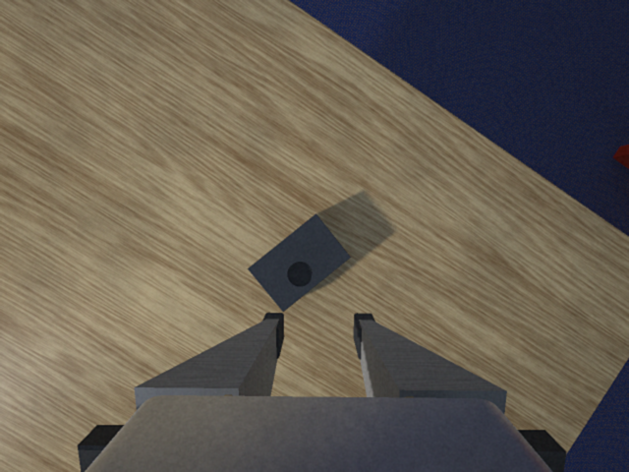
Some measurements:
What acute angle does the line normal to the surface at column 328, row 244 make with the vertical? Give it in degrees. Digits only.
0
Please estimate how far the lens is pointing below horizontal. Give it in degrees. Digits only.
87
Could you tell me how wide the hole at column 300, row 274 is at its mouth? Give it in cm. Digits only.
2.1
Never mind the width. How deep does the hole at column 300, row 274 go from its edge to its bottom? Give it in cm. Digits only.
0.9
